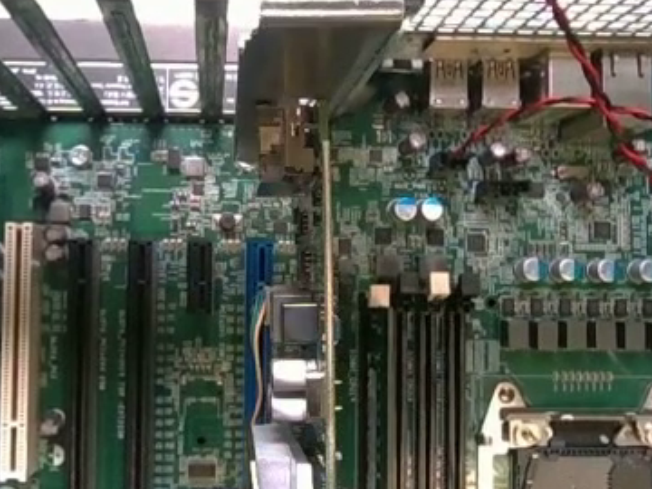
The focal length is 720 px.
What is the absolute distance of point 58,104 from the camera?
230 millimetres

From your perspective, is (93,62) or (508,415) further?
(508,415)

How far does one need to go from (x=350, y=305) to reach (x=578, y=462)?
97 millimetres

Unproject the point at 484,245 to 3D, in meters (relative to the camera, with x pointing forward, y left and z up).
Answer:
(0.266, -0.056, 0.000)

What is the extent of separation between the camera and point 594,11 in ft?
0.709

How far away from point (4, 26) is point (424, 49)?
13.4 centimetres

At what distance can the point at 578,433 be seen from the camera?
0.265m

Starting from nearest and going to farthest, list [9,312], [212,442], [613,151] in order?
[9,312]
[212,442]
[613,151]

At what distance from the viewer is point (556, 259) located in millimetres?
266

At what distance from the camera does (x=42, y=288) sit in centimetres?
24.0

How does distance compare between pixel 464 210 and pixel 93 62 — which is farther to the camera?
pixel 464 210

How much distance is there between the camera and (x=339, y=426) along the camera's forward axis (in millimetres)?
255

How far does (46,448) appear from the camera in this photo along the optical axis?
23.7 centimetres

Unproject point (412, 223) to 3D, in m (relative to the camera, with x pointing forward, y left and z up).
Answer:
(0.263, -0.030, 0.007)

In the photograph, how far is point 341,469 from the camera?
0.829 feet

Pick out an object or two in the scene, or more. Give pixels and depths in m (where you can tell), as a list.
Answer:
- motherboard (172, 401): 0.246 m
- gpu (301, 345)

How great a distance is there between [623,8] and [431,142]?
75 mm
